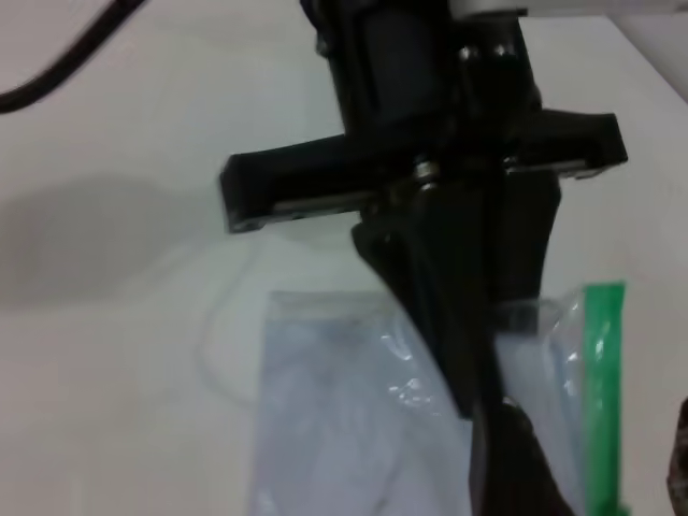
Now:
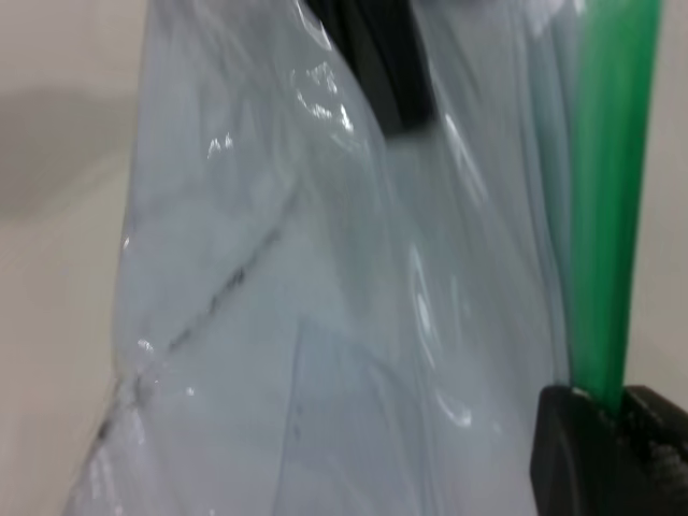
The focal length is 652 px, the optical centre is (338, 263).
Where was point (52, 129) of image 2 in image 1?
[128, 241]
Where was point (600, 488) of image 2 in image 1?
on the gripper
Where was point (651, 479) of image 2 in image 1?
on the gripper
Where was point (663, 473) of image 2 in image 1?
on the gripper
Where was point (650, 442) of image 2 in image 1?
on the gripper
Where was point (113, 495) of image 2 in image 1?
out of view
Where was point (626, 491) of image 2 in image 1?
on the gripper
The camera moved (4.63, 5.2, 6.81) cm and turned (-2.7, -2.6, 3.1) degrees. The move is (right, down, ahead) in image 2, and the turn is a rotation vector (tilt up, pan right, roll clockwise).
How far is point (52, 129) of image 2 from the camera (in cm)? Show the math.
Match in image 1: (128, 241)
Lens distortion: small
Corrected for the turn = (128, 241) rotated by (2.7, 2.6, -3.1) degrees = (158, 221)
Parallax in x = 158 − 52 = 106 px
Pixels from centre = 158 − 338 = -180 px
Depth = (focal length × move right − pixels from centre × move ahead) / parallax = (652 × 4.63 − (-180) × 6.81) / 106 = (3018.76 − (-1225.8)) / 106 = 4244.56 / 106 = 40.0 cm
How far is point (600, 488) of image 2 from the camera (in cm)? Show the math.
Match in image 1: it moves with the camera, so can't triangulate
Depth ≈ 9.6 cm
